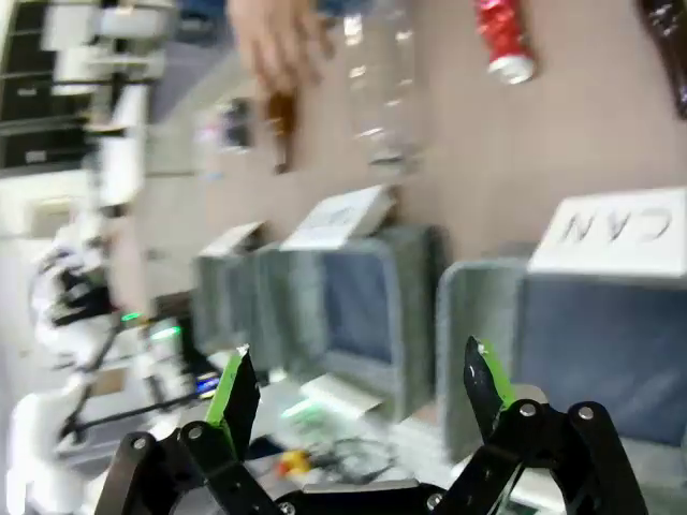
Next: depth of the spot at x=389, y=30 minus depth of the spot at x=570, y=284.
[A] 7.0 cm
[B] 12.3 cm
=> [B] 12.3 cm
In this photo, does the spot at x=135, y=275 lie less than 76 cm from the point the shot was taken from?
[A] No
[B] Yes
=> [A] No
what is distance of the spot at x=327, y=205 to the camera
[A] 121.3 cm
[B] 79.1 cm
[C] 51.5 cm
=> [C] 51.5 cm
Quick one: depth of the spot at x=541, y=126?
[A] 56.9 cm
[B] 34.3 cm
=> [B] 34.3 cm
